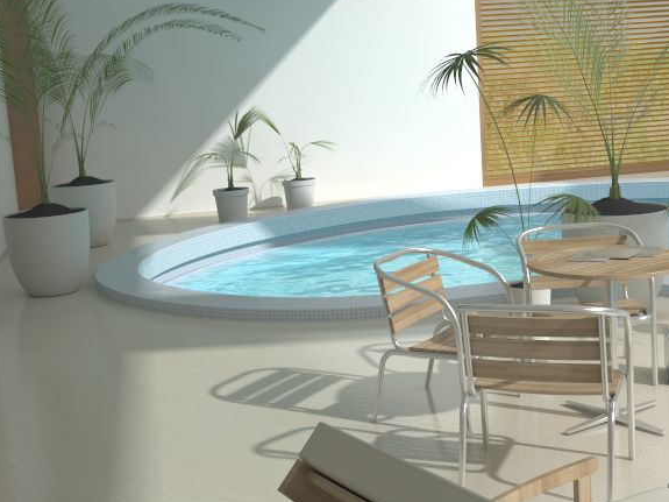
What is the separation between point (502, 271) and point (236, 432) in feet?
16.2

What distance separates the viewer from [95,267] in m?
9.35

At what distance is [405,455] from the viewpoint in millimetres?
4286

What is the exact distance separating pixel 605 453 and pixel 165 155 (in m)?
9.10

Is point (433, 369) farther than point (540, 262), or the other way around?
point (433, 369)

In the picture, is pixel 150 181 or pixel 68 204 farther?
pixel 150 181

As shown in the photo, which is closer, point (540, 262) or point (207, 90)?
point (540, 262)

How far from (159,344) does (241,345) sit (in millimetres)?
543

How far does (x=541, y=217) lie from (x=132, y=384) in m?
7.68

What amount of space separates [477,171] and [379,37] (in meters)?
2.12

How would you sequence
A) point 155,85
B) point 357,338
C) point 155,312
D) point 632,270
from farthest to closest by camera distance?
point 155,85, point 155,312, point 357,338, point 632,270

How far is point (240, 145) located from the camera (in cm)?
1261

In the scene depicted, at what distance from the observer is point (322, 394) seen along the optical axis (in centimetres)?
519

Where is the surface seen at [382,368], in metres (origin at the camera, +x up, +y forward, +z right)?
(-0.53, 4.65, 0.22)

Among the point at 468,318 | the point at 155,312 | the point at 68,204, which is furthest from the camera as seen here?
the point at 68,204

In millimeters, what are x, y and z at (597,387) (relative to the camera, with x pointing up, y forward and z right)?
(-509, 3852, 983)

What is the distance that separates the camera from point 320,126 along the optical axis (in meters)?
12.7

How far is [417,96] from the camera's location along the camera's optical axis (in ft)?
42.4

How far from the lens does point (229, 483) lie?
4.12 metres

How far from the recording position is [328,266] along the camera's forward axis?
396 inches

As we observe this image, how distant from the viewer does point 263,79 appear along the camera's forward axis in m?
12.5

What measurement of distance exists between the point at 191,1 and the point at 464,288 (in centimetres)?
663

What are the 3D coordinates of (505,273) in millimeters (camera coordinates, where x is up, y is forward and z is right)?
(-196, 9153, 1521)
